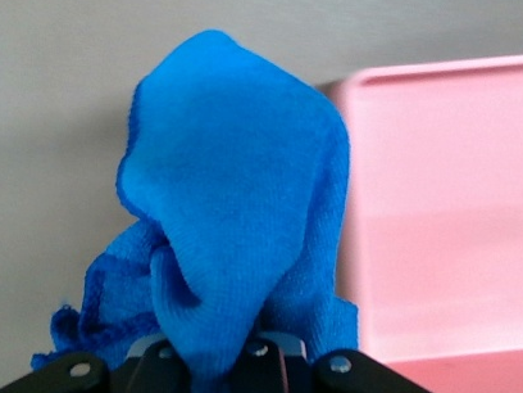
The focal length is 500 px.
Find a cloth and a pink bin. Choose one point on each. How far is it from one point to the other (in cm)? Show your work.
Cloth: pixel (232, 175), depth: about 13.4 cm
Pink bin: pixel (503, 262), depth: about 37.1 cm
Difference across the image: about 21.1 cm
Depth difference = 37.1 - 13.4 = 23.7 cm
Total distance = sqrt(difference across the image^2 + depth difference^2) = sqrt(21.1^2 + 23.7^2) = 31.7 cm
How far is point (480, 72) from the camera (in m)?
0.348
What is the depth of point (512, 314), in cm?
37.9
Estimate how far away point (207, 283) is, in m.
0.122
